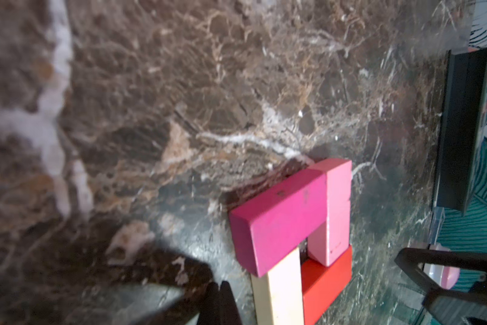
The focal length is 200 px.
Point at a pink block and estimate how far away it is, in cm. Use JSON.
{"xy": [276, 219], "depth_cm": 9.6}
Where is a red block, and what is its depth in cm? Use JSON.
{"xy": [325, 281], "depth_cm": 13.2}
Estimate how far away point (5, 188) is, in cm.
5.3
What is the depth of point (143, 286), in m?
0.08
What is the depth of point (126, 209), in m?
0.07
